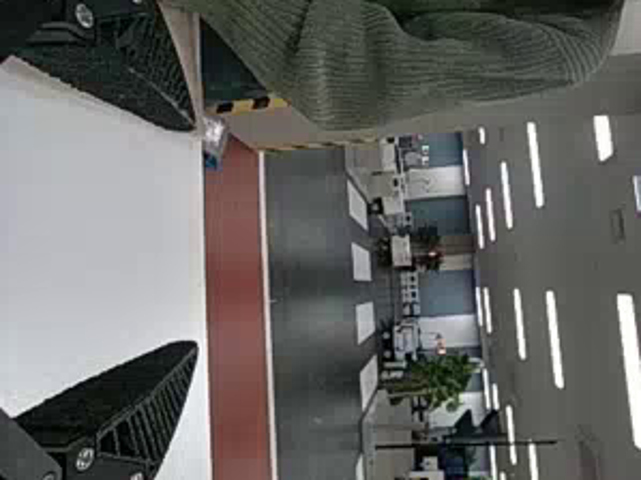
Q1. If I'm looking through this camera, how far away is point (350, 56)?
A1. Looks like 1.8 feet.

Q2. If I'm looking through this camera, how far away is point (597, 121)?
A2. Looks like 12.6 feet.

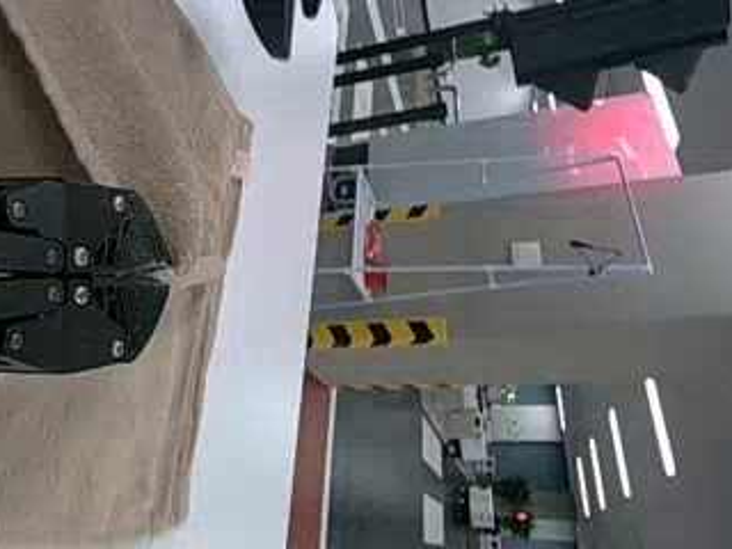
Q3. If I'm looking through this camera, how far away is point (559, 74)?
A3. Looks like 6.4 feet.

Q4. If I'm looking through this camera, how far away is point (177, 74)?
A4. Looks like 1.1 feet.

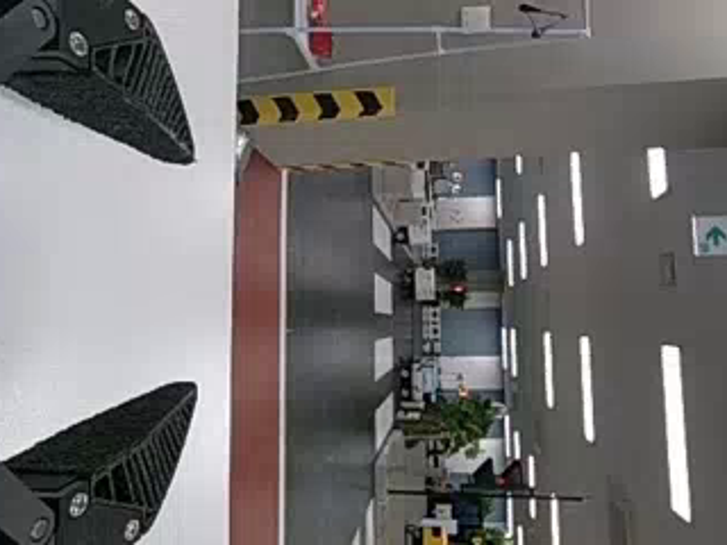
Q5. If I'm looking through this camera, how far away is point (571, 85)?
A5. Looks like 6.5 feet.

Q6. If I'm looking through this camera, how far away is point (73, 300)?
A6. Looks like 1.0 feet.

